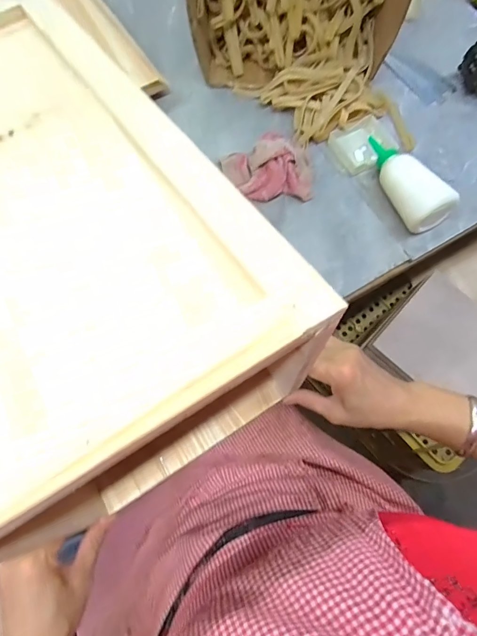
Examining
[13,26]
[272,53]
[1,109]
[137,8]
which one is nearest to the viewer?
[1,109]

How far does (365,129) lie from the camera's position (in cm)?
54.0

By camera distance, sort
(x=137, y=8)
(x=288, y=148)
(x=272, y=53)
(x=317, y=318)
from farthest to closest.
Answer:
(x=137, y=8), (x=272, y=53), (x=288, y=148), (x=317, y=318)

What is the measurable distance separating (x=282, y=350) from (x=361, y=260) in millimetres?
338

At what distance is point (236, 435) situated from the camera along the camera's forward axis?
43.9 cm

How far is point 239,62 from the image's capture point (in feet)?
1.84

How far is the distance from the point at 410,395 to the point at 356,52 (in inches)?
20.16

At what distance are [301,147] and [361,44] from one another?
0.634 feet

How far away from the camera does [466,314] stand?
581 millimetres

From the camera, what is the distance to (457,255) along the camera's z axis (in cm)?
85.3

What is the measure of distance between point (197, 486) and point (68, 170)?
0.40m

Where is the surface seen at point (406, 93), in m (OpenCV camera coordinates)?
(0.263, -0.353, 0.573)

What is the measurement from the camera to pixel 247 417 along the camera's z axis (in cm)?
40.5

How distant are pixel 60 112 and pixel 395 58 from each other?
0.55 m

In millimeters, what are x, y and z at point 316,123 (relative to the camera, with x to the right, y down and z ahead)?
(111, -276, 519)

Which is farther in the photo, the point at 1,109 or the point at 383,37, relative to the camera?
the point at 383,37

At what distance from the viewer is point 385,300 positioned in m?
0.87

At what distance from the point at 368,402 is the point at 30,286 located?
0.31 metres

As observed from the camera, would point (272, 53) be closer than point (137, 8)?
Yes

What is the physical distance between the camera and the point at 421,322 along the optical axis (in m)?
0.59

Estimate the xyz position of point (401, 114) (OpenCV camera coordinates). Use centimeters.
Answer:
(25.1, -31.4, 56.3)

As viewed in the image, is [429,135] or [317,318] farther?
[429,135]

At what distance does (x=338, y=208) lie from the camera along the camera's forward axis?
20.05 inches
